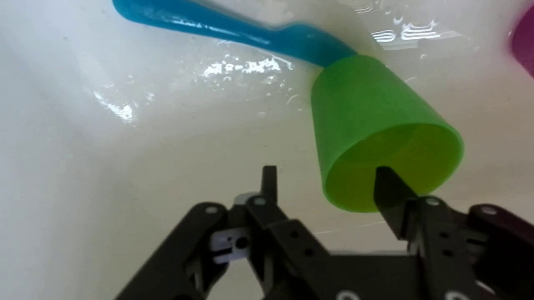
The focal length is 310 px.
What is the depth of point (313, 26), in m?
0.194
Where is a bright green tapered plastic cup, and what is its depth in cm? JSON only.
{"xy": [381, 128], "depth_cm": 14.0}
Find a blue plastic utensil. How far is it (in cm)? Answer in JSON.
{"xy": [297, 41], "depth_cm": 19.6}
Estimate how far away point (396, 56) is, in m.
0.213
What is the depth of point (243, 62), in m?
0.206
